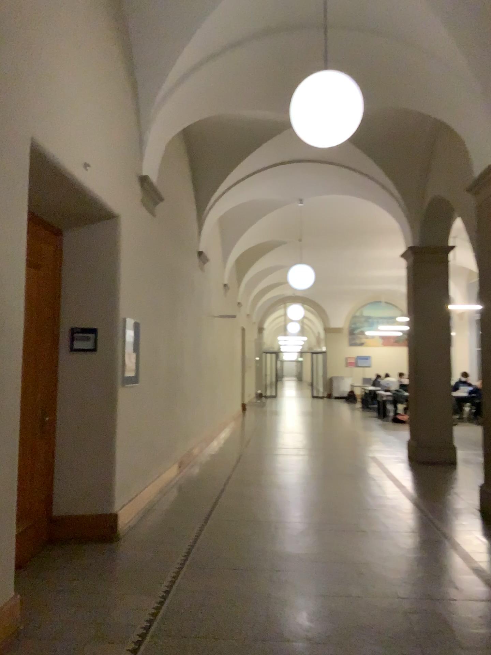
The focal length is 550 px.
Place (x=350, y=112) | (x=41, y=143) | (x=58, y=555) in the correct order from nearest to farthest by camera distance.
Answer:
(x=41, y=143) < (x=350, y=112) < (x=58, y=555)

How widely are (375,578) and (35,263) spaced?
3.30m

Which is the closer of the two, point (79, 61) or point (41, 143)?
point (41, 143)

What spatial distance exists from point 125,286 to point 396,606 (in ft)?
10.6

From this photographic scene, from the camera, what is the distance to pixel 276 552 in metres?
4.03

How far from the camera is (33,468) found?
4.09 meters

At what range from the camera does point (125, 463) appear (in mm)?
4801

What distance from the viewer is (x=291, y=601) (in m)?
3.25

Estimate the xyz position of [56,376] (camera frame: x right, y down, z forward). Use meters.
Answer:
(-1.55, 0.46, 4.51)

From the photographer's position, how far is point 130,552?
4043mm

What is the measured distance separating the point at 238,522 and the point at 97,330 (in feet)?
6.70

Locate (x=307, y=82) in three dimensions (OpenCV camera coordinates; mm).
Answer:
(408, -1559, 3590)

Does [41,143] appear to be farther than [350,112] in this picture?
No

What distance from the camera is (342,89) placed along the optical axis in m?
3.64

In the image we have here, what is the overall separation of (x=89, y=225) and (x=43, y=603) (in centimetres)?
285

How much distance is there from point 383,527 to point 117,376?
2567 millimetres

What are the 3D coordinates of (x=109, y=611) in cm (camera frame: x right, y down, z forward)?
(-76, 164, 310)

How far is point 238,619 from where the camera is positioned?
3027mm

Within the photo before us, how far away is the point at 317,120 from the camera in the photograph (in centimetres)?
365

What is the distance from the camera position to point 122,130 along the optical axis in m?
4.93

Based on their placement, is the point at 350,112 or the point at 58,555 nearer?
the point at 350,112

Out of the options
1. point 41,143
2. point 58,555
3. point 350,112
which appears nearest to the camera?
point 41,143

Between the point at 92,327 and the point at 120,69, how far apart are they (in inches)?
92.8
